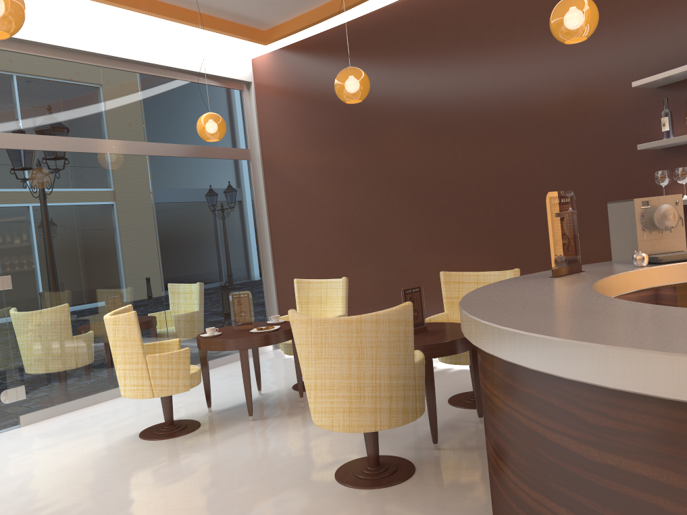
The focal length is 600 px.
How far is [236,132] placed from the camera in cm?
761

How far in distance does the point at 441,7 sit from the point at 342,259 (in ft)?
9.64

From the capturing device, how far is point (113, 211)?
6.20 metres

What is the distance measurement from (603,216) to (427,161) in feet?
6.42

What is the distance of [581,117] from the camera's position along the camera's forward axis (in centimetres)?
494

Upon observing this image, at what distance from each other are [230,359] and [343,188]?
248cm

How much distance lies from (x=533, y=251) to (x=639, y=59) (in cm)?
179

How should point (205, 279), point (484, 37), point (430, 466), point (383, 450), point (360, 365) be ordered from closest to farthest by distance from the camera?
point (360, 365)
point (430, 466)
point (383, 450)
point (484, 37)
point (205, 279)

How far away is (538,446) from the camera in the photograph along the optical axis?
5.60 feet

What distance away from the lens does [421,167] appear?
20.7 ft

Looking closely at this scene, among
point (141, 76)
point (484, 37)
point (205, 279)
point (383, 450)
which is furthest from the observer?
point (205, 279)

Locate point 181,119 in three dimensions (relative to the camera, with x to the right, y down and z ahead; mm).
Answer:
(-1880, -1602, 6945)

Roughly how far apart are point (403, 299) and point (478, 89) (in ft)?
8.66

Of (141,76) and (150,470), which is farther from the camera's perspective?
(141,76)

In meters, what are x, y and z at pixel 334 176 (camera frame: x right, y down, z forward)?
(-0.11, -0.97, 7.11)

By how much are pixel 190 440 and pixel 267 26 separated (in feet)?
16.3

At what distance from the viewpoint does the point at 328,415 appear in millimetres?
3271

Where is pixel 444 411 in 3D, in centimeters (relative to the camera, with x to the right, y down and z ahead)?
(77, 117, 455)

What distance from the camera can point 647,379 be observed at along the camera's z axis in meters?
1.28

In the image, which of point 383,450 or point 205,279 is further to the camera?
point 205,279

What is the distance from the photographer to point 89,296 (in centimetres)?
594

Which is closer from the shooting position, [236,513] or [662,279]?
[662,279]

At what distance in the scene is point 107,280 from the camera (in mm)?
6102
